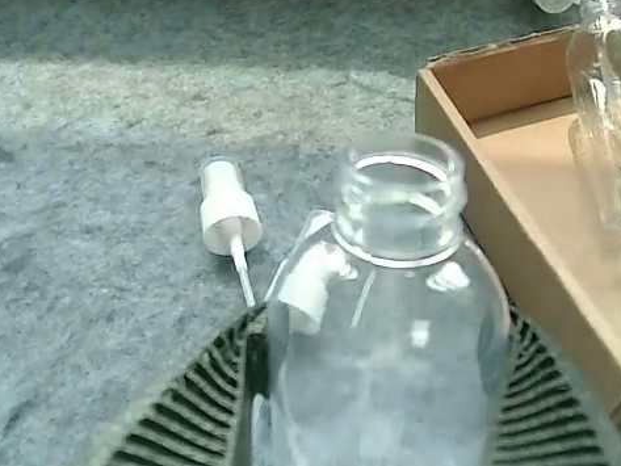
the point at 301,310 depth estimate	4.2in
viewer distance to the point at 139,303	9.4in
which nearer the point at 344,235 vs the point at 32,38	the point at 344,235
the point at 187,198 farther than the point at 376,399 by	6.6in
